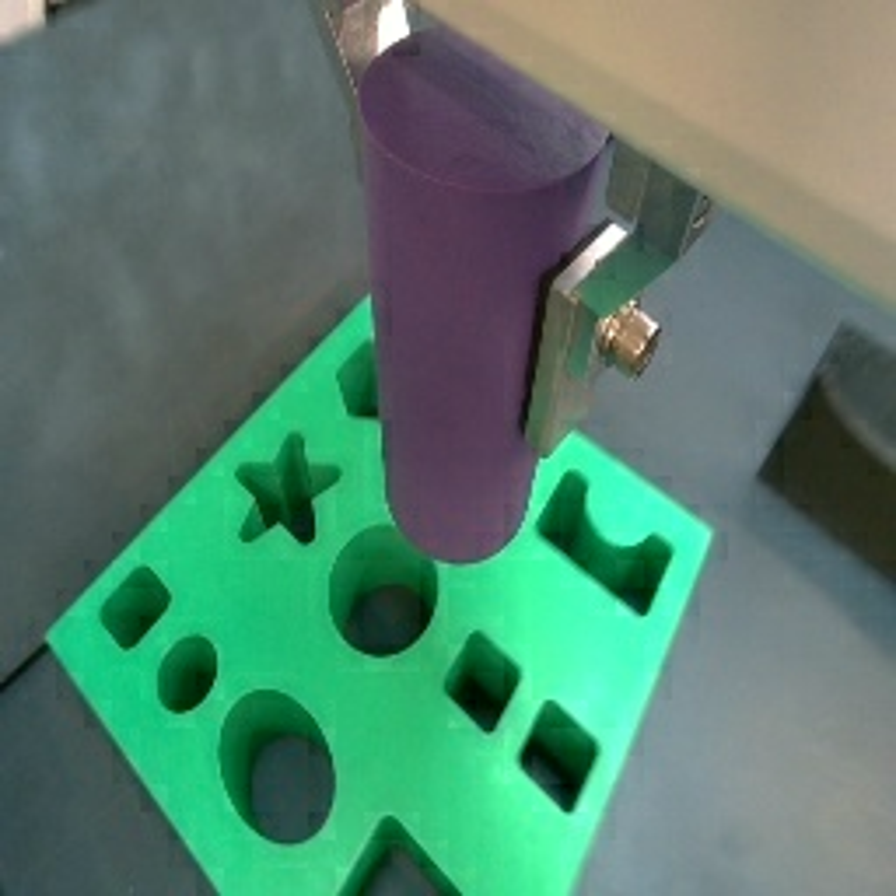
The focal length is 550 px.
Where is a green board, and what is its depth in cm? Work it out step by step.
Location: (477, 743)
Endpoints: (175, 500), (604, 809)
Span in pixels = √((604 − 175)² + (809 − 500)²) = 529 px
True span ≈ 23.2 cm
Distance from the camera = focal length × true span / span in pixels = 550 × 23.2 / 529 = 24.1 cm
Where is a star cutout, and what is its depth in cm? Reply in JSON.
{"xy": [285, 491], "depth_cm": 31.6}
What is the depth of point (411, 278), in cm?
10.8
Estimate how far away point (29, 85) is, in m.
0.288
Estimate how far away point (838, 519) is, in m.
0.331
